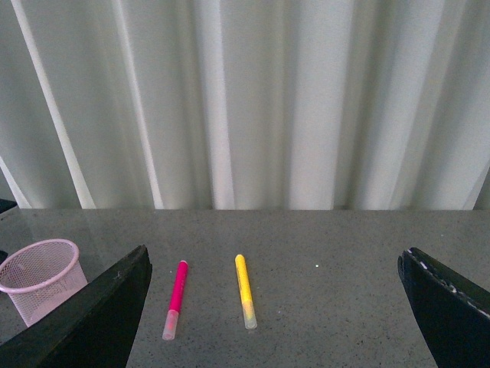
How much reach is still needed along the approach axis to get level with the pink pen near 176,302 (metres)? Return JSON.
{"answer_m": 0.212}
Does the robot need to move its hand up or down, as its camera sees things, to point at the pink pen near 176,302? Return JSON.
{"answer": "down"}
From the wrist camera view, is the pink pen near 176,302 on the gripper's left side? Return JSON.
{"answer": true}
